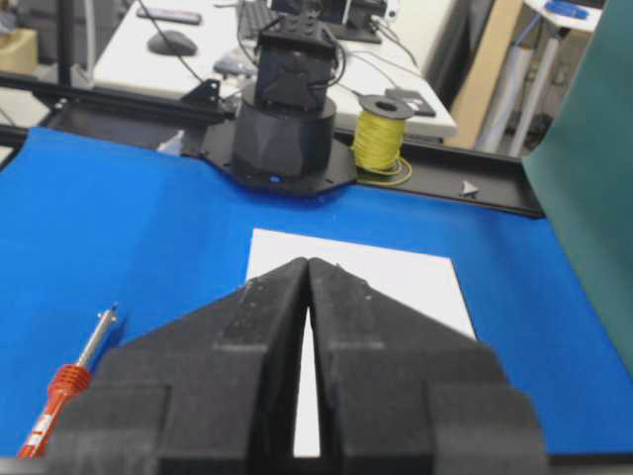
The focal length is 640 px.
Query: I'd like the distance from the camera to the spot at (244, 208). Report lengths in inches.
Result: 26.5 inches
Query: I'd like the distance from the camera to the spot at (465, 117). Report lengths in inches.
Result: 92.1 inches
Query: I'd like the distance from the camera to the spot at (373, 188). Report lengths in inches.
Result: 30.3 inches
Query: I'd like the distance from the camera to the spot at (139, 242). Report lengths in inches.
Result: 23.5 inches
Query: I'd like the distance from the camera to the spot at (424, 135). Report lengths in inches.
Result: 46.2 inches
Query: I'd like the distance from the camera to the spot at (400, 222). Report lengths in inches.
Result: 27.8 inches
